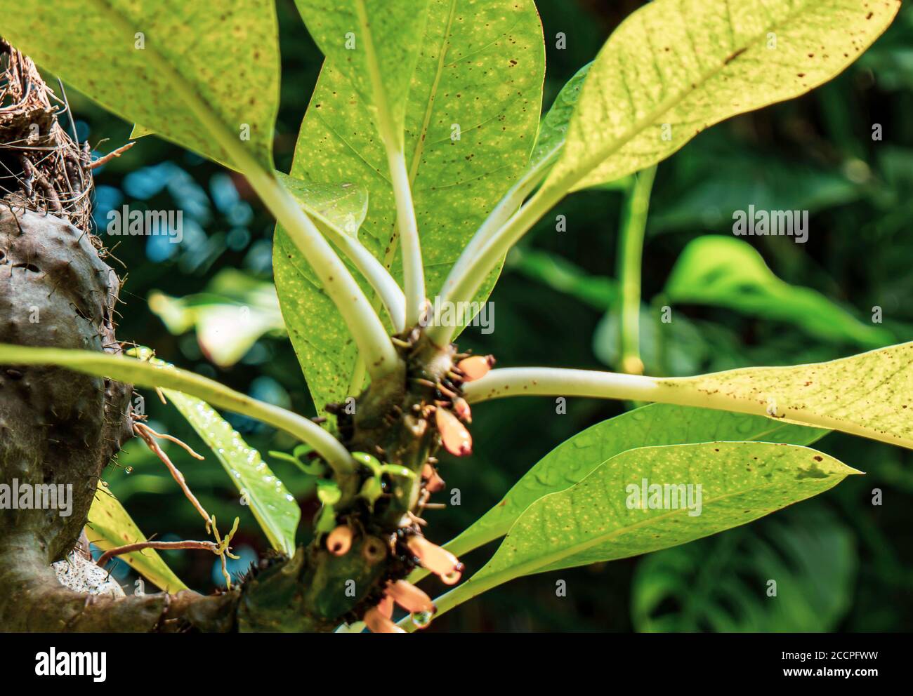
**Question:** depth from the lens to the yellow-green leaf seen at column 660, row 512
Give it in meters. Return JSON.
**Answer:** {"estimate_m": 0.294}

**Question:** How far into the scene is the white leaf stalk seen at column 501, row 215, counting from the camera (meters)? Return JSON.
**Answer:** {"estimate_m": 0.285}

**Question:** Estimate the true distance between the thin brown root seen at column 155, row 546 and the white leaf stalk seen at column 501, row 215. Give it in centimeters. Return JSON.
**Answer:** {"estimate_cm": 11.1}

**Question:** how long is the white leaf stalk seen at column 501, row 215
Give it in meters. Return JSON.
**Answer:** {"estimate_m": 0.050}

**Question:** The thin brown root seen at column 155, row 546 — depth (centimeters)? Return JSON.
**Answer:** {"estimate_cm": 30.4}

